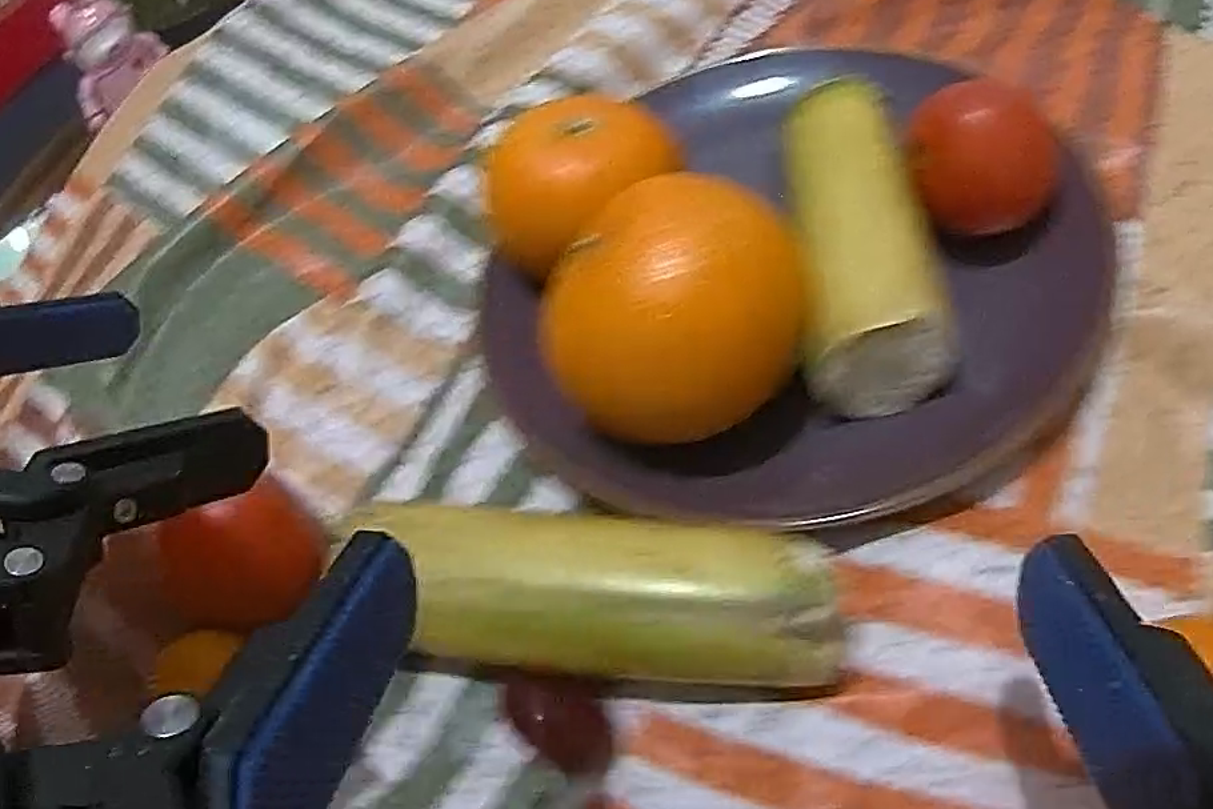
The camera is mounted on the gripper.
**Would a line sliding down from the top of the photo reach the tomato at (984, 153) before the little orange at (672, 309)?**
Yes.

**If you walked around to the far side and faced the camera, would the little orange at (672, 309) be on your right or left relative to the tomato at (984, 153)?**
Right.

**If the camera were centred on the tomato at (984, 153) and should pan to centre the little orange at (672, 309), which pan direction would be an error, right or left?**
Right.

